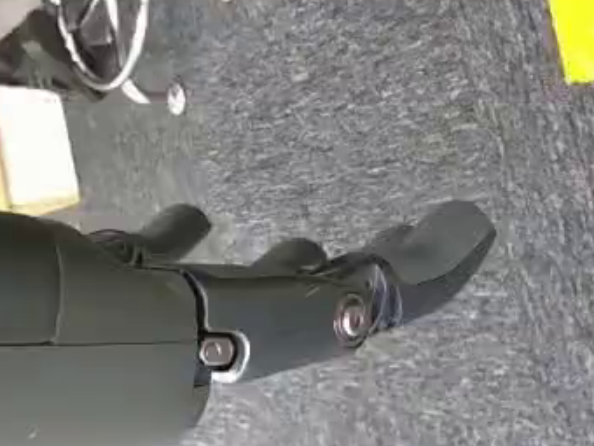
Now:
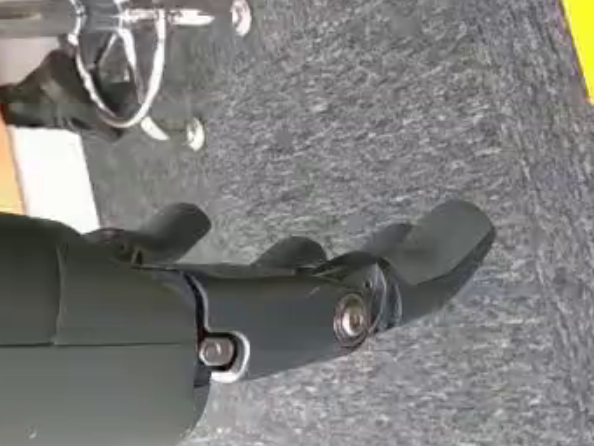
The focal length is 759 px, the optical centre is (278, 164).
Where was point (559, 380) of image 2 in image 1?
[524, 352]
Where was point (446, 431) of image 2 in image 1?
[413, 398]
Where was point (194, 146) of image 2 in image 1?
[175, 110]
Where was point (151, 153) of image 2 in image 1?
[131, 116]
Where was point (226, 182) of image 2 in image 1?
[205, 148]
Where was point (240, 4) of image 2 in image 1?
out of view
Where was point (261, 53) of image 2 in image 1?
[244, 20]
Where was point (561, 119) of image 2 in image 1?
[537, 98]
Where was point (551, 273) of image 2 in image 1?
[520, 249]
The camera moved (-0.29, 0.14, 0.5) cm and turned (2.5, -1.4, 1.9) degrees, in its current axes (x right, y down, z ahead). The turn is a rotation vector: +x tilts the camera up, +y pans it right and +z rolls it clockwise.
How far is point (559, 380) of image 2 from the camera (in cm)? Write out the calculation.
Same point in image 1: (524, 352)
Lens distortion: small
Without the rotation = (524, 352) rotated by (-2.5, 1.4, -1.9) degrees = (554, 381)
Parallax in x = 554 - 559 = -5 px, too small to triangulate
Estimated depth ~ 55.4 cm
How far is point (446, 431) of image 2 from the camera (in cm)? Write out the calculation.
Same point in image 1: (413, 398)
Lens distortion: small
Without the rotation = (413, 398) rotated by (-2.5, 1.4, -1.9) degrees = (443, 431)
Parallax in x = 443 - 446 = -3 px, too small to triangulate
Estimated depth ~ 65.0 cm
